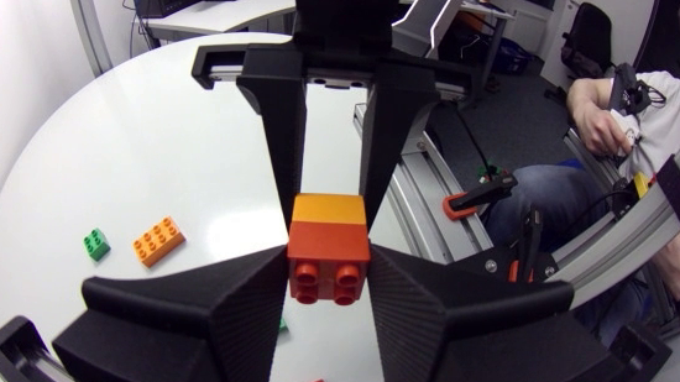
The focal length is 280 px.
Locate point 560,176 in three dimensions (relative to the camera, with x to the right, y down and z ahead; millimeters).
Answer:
(579, -29, 567)

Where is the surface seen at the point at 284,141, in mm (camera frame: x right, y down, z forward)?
(-25, -22, 123)

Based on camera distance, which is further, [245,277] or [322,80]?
[322,80]

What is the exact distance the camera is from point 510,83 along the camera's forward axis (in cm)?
202.2

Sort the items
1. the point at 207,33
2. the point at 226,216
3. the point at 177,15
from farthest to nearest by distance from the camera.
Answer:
the point at 177,15
the point at 207,33
the point at 226,216

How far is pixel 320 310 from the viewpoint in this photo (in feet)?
0.878

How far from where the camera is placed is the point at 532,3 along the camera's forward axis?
1.975 meters

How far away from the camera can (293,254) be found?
104mm

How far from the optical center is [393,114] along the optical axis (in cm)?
12.2

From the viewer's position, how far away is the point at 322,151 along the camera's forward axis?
0.402m

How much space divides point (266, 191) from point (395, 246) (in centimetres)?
17.4

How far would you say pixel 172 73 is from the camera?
53.9 centimetres

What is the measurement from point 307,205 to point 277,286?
0.043 meters

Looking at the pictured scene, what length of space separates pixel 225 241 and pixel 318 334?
149 millimetres

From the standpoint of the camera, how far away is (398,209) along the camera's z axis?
1.089 ft

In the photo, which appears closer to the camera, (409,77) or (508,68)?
(409,77)

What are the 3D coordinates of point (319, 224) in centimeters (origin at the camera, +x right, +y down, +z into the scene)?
(-0.8, 1.4, 11.7)

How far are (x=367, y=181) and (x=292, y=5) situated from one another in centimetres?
103.0

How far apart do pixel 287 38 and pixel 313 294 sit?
712 millimetres

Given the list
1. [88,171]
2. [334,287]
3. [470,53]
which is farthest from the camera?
[470,53]

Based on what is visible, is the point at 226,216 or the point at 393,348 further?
the point at 226,216

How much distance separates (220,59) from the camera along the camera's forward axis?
134 millimetres
